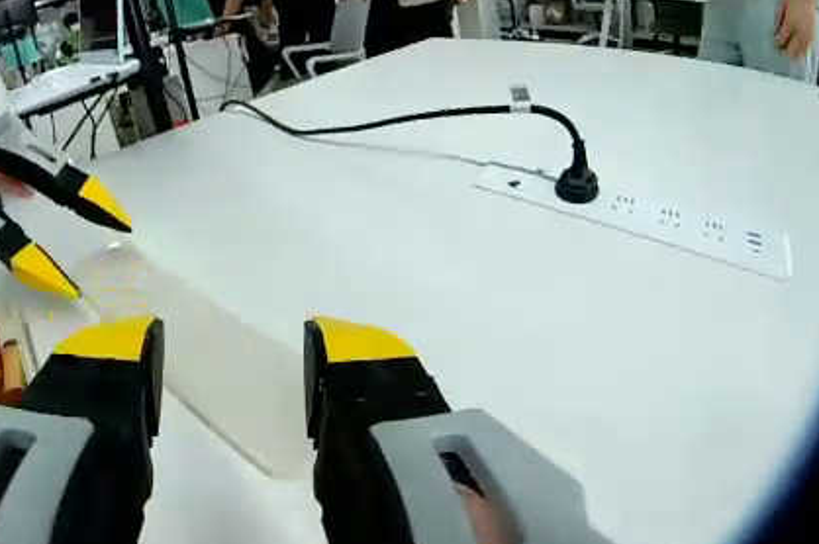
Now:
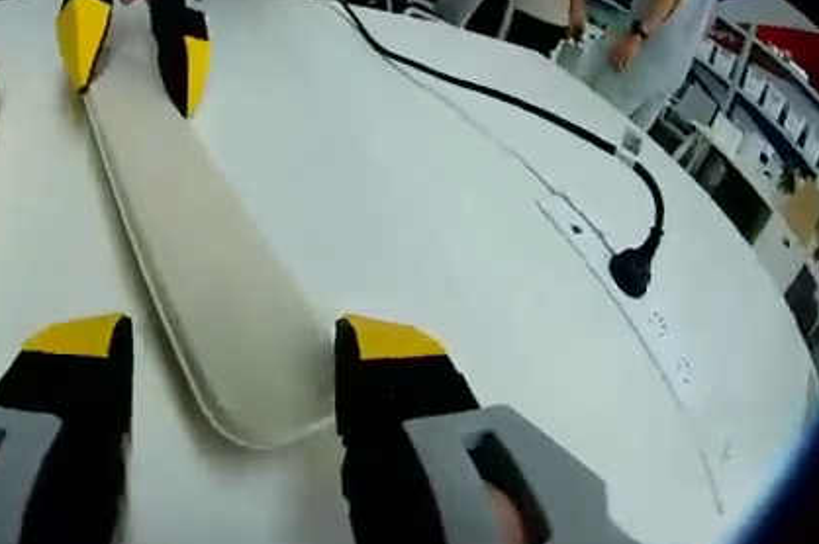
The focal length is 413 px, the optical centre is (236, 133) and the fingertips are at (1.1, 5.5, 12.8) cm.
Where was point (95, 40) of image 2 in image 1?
[51, 270]
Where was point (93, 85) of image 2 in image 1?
[82, 291]
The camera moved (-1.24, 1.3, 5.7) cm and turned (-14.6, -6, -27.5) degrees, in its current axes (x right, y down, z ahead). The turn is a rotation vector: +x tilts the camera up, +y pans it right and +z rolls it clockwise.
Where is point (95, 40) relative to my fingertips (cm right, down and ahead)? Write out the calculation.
In image 1: (51, 270)
Lens distortion: too large to triangulate
Estimated depth ≈ 19.2 cm
Right of the camera ≈ -7.0 cm
Down from the camera ≈ -4.6 cm
Offset = (right, down, depth) − fingertips = (-7.0, -4.6, 19.2) − (1.1, 5.5, 12.8) = (-8.1, -10.1, 6.4) cm
Between the fingers? no
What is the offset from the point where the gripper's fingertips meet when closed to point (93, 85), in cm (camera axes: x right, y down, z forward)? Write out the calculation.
In image 1: (82, 291)
Lens distortion: too large to triangulate
Estimated depth ≈ 21.3 cm
Right of the camera ≈ -7.8 cm
Down from the camera ≈ -2.6 cm
Offset = (right, down, depth) − fingertips = (-7.8, -2.6, 21.3) − (1.1, 5.5, 12.8) = (-8.9, -8.1, 8.5) cm
Between the fingers? no
